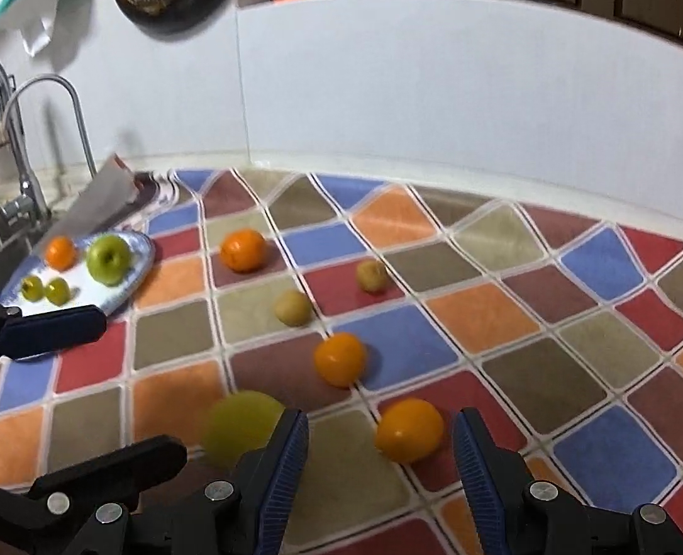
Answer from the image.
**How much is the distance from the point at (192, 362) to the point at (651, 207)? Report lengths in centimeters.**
Straight line: 46.0 cm.

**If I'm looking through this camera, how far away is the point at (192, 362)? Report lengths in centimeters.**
The point at (192, 362) sits about 26.0 cm away.

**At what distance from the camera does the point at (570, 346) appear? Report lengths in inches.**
Depth: 9.8 in.

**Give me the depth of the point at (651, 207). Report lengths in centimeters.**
The point at (651, 207) sits about 31.1 cm away.

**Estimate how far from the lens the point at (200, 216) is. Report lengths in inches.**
Roughly 18.2 in.

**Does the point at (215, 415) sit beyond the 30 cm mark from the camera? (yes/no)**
no

